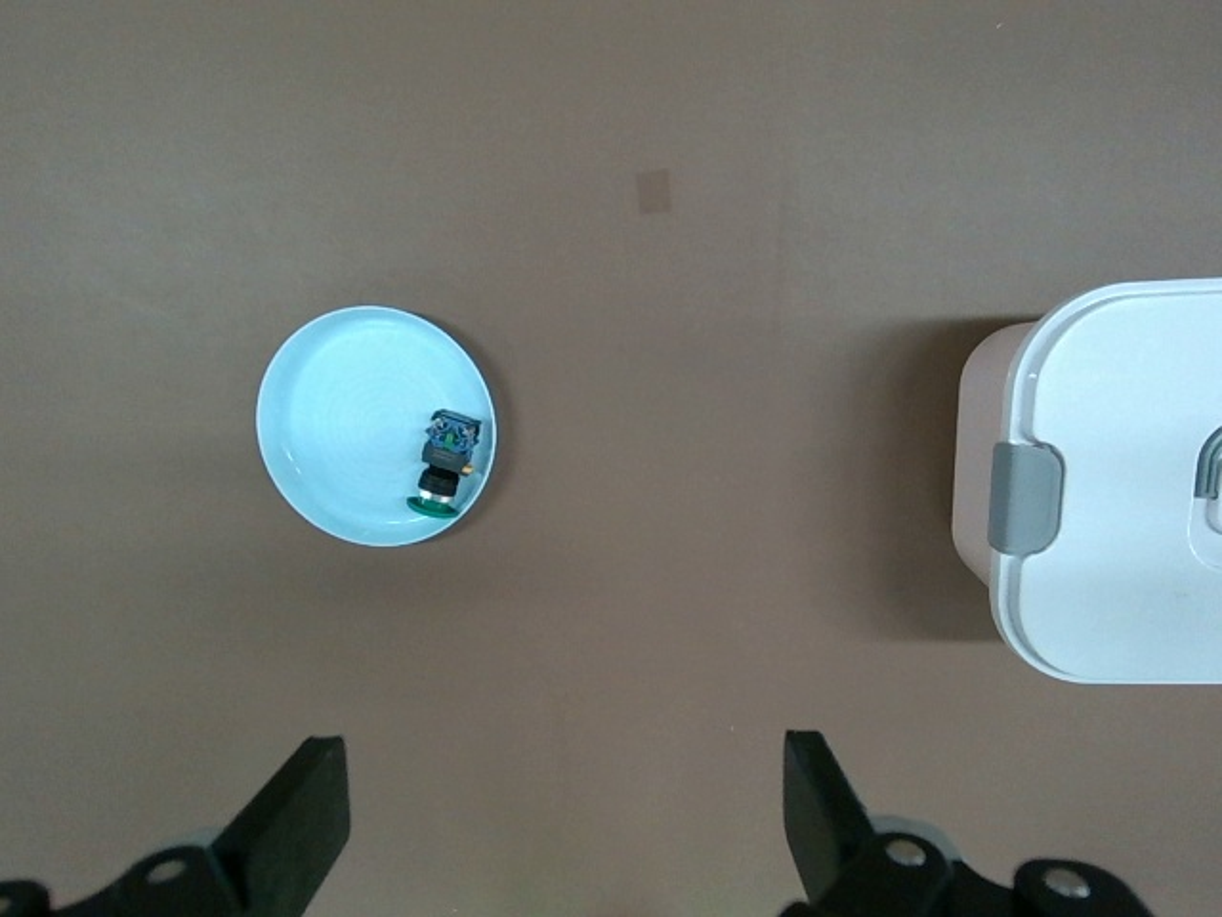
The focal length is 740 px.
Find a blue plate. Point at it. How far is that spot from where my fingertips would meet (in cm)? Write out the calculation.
Where the fingertips would meet: at (570, 746), depth ~ 16.4 cm
Blue plate: at (335, 409), depth ~ 57.8 cm
Forward = object depth - fingertip depth = 57.8 - 16.4 = 41.4 cm
Right of the fingertips ~ -21.1 cm
Down from the fingertips ~ -10.7 cm
Total distance = sqrt(forward**2 + right**2 + down**2) = sqrt(41.4**2 + (-21.1)**2 + (-10.7)**2) = 47.7 cm
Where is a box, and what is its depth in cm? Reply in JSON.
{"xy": [1127, 383], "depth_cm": 40.4}
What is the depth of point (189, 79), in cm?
54.0
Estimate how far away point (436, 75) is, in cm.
53.4
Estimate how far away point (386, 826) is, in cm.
64.7
